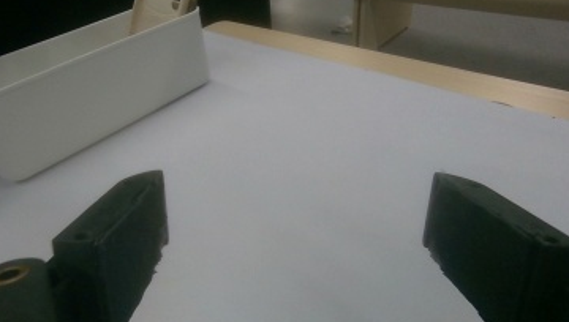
| front-most of the point at (462, 213), the bin at (79, 93) | The point at (462, 213). |
| Distance (the bin at (79, 93), the point at (568, 175)) | 17.4 inches. |
| the point at (467, 210) observed depth | 3.3 inches. |
